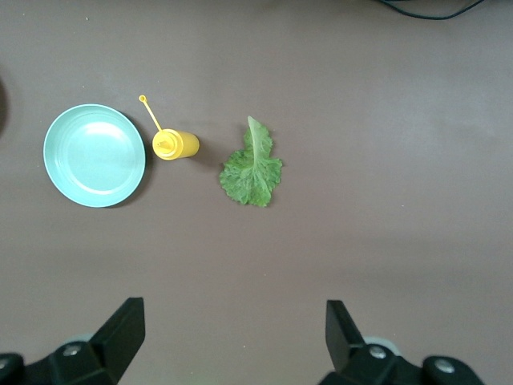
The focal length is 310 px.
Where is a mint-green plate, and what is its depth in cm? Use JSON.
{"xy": [95, 156], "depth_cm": 61.3}
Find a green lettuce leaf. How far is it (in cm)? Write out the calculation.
Pixel: (252, 168)
Edges: (237, 201), (270, 136)
Size in the image = sqrt((270 - 237)^2 + (201 - 136)^2) = 73 px
Physical size: about 14.4 cm
Distance = focal length * physical size / size in the image = 310 * 14.4 / 73 = 61.2 cm
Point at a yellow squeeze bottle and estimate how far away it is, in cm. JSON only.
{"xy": [177, 144], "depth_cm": 46.9}
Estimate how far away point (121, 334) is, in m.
0.125
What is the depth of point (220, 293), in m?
0.658
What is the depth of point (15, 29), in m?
0.589
